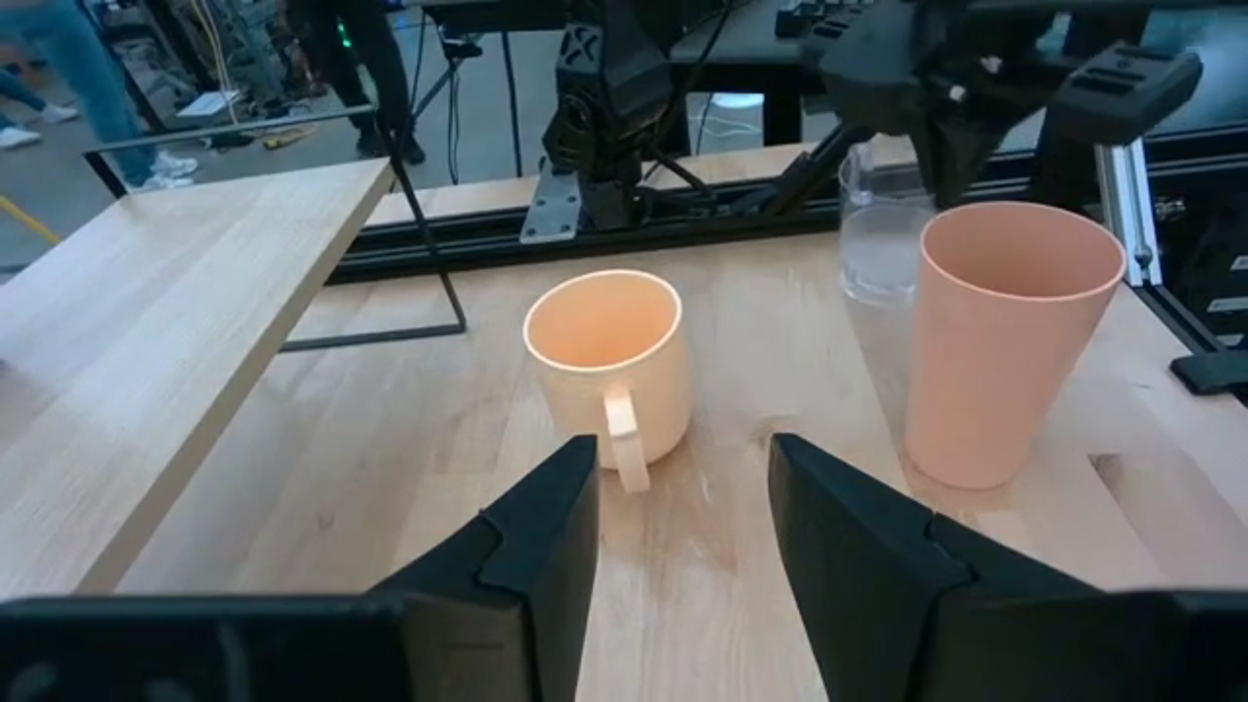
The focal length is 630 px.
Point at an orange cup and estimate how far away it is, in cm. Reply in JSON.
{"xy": [1024, 264], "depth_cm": 29.3}
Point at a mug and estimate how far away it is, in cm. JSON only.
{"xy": [605, 324], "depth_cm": 37.6}
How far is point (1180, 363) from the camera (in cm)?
36.0
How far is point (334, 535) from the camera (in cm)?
36.9
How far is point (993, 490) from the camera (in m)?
0.324
